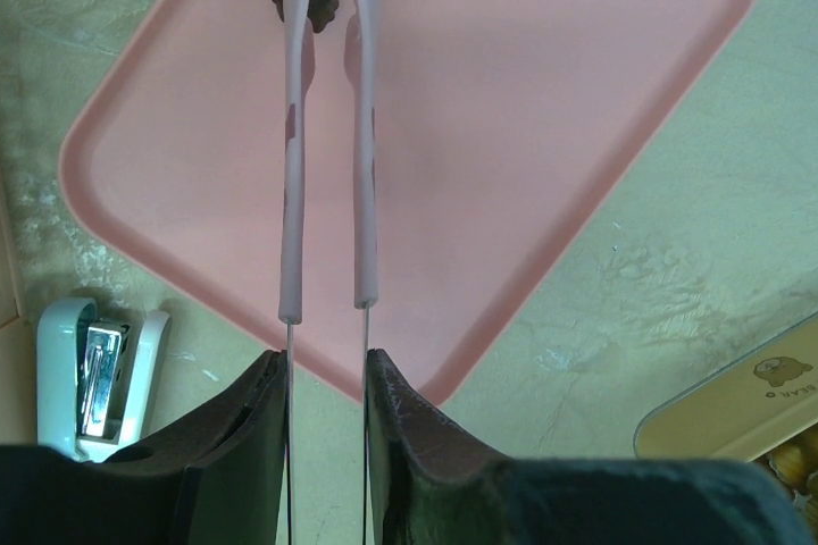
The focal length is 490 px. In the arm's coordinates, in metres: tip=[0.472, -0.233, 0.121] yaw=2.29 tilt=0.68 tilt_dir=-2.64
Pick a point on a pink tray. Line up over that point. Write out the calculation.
Pink tray: at (532, 87)
Where the gripper would land: (301, 294)
Gap right in the image ≈ 0.116 m
Gap up in the image ≈ 0.103 m
Image right, in the arm's axes = (cos(yaw), sin(yaw)) = (cos(2.29), sin(2.29)) = (-0.659, 0.752)
Image up, in the arm's axes = (-sin(yaw), cos(yaw)) = (-0.752, -0.659)
Move = gap right × image right + gap up × image up = 0.116 × (-0.659, 0.752) + 0.103 × (-0.752, -0.659) = (-0.154, 0.019) m
Goal = tip + move = (0.472, -0.233) + (-0.154, 0.019) = (0.318, -0.214) m
Length of the move = √((-0.154)² + 0.019²) = 0.155 m
Lined up to begin with (within 0.02 m)? 0.155 ≥ 0.02, so no
